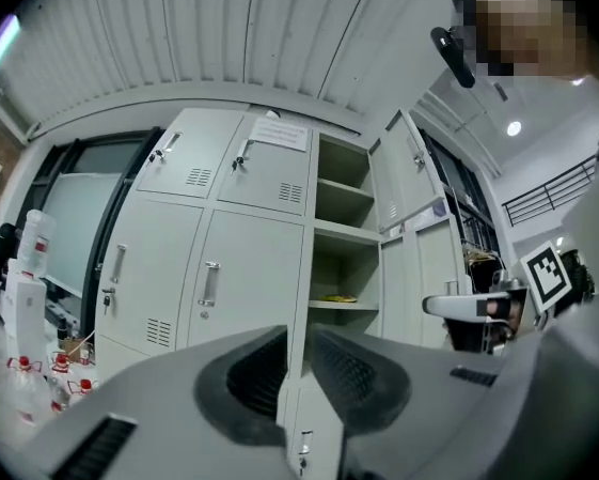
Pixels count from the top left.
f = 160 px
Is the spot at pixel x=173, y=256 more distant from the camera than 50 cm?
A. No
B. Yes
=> A
